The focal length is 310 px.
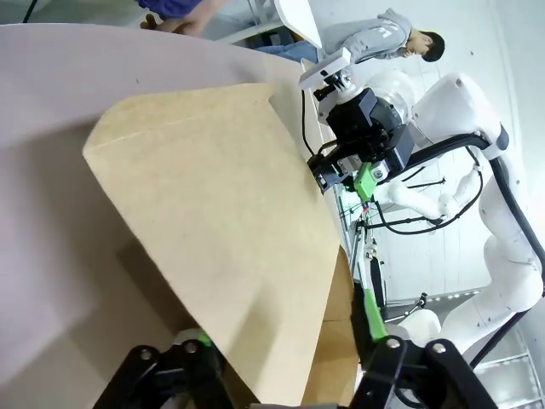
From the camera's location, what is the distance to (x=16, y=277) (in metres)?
0.106

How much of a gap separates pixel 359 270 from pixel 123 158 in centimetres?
183.7

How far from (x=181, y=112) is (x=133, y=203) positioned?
2.44 inches

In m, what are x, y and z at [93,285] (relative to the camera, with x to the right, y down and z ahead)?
(-0.100, 0.043, 0.149)

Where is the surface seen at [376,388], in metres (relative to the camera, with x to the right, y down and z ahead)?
(0.030, 0.052, 0.076)

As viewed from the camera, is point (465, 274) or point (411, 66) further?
point (465, 274)

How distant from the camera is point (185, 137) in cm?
15.1

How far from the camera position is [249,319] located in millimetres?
148

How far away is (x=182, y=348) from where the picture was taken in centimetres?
10.1

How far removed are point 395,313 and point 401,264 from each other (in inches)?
25.38

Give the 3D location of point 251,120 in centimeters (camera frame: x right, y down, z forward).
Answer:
(-1.6, -7.0, 23.6)

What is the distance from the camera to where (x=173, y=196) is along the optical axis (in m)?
0.130

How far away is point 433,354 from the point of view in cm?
8.8

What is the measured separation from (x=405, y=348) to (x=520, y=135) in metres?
3.490

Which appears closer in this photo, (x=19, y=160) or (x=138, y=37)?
(x=19, y=160)

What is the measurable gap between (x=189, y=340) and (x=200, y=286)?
0.025m

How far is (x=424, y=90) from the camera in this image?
2.567 meters

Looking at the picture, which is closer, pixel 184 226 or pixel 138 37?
pixel 184 226

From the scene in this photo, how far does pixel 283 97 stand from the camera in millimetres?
523

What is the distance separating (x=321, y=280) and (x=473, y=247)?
3.631 m

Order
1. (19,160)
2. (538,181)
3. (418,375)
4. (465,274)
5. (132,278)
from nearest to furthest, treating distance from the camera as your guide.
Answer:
(418,375), (19,160), (132,278), (538,181), (465,274)

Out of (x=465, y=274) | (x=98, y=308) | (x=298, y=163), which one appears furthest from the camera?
(x=465, y=274)

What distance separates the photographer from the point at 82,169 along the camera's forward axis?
152mm
